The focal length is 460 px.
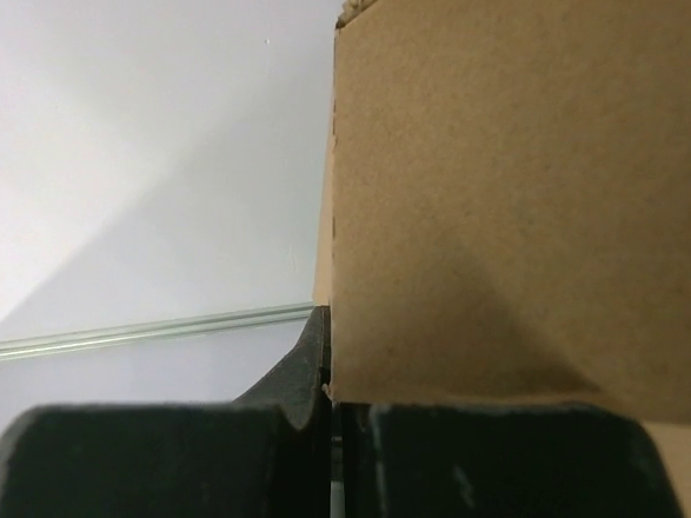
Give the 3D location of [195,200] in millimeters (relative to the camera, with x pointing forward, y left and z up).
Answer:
(734, 239, 93)

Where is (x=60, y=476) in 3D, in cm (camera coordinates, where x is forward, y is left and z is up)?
(3.0, 1.9, -1.5)

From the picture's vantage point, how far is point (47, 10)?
1.595 ft

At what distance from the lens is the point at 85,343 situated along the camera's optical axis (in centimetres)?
97.5

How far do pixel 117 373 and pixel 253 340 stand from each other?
287mm

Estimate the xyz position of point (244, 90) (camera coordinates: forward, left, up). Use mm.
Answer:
(593, 130, 218)

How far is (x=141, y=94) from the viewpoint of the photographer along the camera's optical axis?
0.577 m

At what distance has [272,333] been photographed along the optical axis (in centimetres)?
100.7

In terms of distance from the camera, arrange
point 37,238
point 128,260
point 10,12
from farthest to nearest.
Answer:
point 128,260 > point 37,238 > point 10,12

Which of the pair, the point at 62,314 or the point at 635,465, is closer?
the point at 635,465

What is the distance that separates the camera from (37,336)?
97.7cm

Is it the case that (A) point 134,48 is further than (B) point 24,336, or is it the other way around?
(B) point 24,336

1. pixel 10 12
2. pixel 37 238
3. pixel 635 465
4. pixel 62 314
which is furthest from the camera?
pixel 62 314

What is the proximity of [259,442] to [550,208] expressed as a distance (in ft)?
0.209

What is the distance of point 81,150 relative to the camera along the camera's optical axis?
62.7 centimetres

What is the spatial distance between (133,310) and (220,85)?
566 mm

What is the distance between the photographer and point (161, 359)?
3.172 ft

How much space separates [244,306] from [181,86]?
1.732ft

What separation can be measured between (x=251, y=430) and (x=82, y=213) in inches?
31.59

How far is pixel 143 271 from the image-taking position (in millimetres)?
856

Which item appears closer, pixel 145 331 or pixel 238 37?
pixel 238 37

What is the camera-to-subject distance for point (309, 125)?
652 millimetres

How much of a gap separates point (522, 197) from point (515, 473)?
5.8cm
